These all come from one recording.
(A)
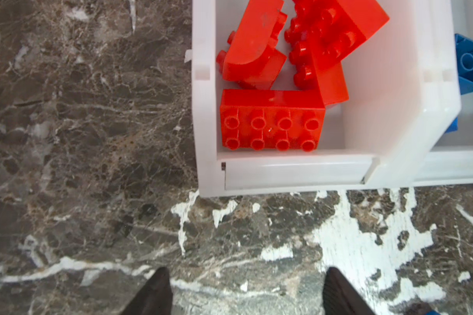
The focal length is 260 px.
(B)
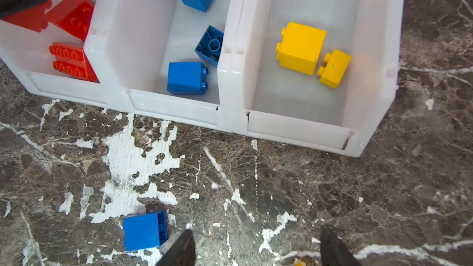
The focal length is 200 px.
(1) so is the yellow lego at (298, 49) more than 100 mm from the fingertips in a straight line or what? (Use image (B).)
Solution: yes
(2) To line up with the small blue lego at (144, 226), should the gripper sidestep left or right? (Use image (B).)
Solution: left
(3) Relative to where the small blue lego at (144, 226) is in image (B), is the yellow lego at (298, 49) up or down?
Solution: up
